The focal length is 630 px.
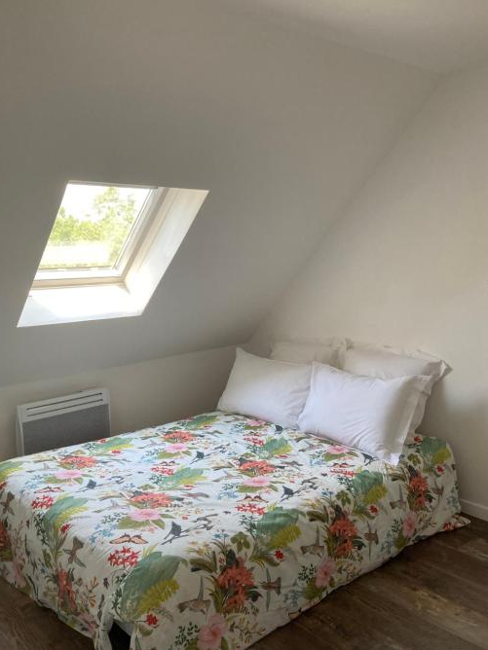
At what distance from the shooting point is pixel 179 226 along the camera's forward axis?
3075mm

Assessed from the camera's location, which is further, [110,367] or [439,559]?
[110,367]

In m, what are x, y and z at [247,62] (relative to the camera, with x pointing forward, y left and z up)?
(2.33, -0.01, 0.97)

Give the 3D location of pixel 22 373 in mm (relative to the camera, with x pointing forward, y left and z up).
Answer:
(3210, 1117, -243)

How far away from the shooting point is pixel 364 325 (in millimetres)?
3574

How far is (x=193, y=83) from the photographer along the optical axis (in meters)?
2.29

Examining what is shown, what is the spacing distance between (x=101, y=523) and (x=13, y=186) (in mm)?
1246

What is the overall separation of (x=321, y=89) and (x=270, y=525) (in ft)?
5.82

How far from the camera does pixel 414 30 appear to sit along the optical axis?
2.41 metres

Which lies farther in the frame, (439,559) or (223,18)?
(439,559)

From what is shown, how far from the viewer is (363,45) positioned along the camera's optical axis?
2.52 m

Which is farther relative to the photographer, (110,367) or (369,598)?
(110,367)

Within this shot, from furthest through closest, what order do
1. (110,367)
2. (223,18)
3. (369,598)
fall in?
(110,367) > (369,598) > (223,18)

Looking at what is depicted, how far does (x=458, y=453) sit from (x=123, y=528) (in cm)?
179

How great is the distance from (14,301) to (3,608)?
124 centimetres

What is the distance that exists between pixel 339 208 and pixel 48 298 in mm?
1664

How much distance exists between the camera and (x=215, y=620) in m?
2.07

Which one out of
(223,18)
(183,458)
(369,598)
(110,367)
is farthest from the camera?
(110,367)

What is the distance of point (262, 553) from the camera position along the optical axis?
224cm

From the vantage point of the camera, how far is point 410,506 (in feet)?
9.21

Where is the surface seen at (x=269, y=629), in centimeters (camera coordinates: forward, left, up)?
(225, -9, -107)

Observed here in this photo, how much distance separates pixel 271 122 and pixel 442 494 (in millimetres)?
1880

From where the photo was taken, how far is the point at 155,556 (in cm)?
204
